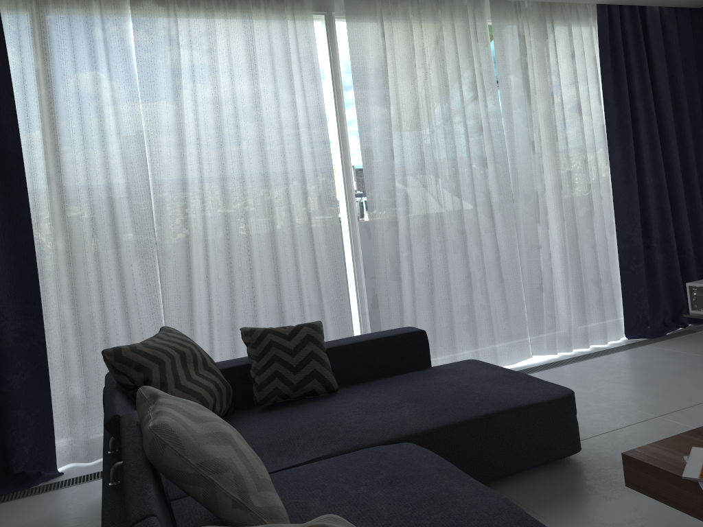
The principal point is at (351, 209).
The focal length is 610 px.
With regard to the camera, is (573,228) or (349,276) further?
(573,228)

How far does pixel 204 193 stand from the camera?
11.5 ft

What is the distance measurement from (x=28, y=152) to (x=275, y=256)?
4.71 ft

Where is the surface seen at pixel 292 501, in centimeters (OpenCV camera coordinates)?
(-17, 85, 177)

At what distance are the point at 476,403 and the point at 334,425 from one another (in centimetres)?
60

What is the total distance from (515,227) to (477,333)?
795mm

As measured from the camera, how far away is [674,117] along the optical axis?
4.93m

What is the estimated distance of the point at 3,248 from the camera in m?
3.07

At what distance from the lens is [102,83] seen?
336 centimetres

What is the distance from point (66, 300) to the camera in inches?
127

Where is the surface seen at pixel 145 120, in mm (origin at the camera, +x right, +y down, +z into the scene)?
(-1162, -503, 3426)

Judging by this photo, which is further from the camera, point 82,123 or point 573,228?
point 573,228

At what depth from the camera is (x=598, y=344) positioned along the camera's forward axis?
176 inches

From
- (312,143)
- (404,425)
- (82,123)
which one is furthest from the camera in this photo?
(312,143)

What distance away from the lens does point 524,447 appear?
96.9 inches

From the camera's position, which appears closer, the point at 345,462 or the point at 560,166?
the point at 345,462

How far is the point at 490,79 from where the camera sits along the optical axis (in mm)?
4245

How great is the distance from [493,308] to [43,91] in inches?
121

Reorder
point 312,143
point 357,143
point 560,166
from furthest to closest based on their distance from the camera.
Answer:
point 560,166
point 357,143
point 312,143

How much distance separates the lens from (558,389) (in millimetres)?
2646

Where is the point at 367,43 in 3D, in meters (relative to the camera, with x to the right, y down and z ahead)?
(0.10, -1.08, 3.94)

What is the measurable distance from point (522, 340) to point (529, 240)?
27.5 inches

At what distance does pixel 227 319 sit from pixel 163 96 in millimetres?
1342
